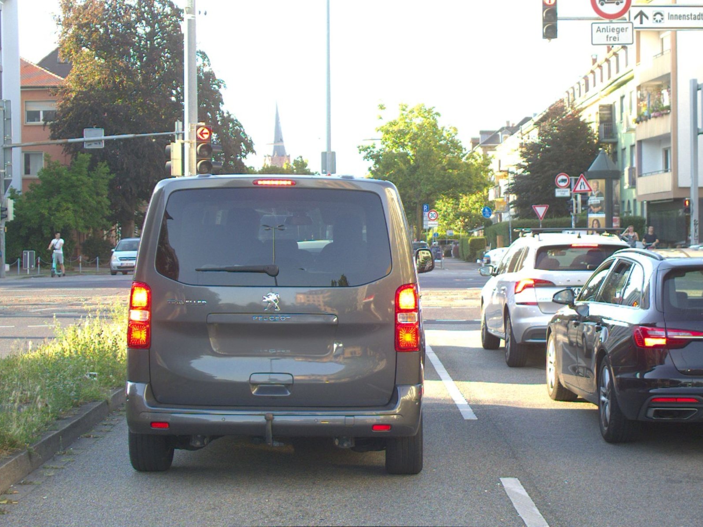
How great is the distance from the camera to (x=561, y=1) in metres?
25.5

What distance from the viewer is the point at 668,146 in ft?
253

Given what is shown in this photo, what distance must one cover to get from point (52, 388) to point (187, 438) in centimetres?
404

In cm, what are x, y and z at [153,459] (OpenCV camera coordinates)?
(-122, 121, 932)

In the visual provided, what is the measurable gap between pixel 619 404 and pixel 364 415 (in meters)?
2.72

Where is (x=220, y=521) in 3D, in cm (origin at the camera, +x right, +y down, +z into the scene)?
(-70, 137, 806)

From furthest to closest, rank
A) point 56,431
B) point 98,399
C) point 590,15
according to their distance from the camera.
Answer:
1. point 590,15
2. point 98,399
3. point 56,431

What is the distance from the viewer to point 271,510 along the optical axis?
27.8 ft

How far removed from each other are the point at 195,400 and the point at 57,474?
1231 mm

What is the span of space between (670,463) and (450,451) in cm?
156

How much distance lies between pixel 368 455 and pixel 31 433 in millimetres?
2338

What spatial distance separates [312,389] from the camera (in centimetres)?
893

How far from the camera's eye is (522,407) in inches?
530

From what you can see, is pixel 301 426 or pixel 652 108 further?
pixel 652 108

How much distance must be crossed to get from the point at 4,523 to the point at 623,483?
386 centimetres

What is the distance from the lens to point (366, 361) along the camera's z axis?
891 cm

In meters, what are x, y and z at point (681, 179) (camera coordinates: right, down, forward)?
(15.65, -3.96, 71.39)

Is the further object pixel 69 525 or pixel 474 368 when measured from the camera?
pixel 474 368

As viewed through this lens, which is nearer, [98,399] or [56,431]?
[56,431]

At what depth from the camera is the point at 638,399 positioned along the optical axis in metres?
10.3

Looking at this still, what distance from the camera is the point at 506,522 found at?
26.7 feet

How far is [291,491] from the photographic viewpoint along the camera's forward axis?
9.05m

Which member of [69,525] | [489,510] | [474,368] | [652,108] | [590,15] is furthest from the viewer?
[652,108]
